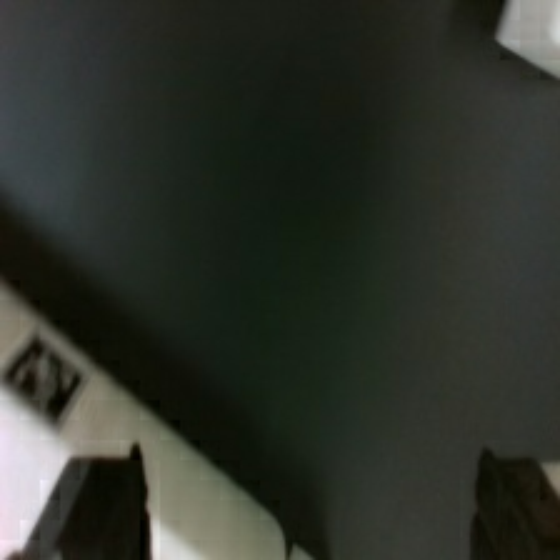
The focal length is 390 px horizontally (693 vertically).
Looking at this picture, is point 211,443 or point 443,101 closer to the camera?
point 443,101

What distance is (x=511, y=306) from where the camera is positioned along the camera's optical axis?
161 millimetres

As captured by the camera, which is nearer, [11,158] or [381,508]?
[11,158]

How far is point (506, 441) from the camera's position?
171 mm

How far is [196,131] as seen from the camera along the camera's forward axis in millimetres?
150

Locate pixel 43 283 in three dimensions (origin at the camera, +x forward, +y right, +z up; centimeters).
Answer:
(16.1, -9.7, -0.2)

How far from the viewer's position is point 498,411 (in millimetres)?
169

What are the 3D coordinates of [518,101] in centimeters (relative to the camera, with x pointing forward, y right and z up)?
(14.8, 8.8, 3.7)

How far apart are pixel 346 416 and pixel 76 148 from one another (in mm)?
124

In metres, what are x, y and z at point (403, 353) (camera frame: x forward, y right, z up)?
(0.165, 0.050, -0.018)

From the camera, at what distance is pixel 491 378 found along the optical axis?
167 mm

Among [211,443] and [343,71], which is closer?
[343,71]

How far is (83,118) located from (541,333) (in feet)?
0.617

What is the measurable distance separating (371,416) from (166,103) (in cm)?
11.0

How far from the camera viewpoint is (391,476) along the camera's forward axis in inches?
6.87

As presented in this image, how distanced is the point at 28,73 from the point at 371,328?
14.3 centimetres

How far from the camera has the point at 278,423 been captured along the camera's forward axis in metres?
0.170

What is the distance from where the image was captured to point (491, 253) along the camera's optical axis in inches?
6.21

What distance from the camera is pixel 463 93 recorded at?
148 millimetres

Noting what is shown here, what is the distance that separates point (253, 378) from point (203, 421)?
0.025m

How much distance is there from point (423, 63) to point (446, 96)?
0.011 meters
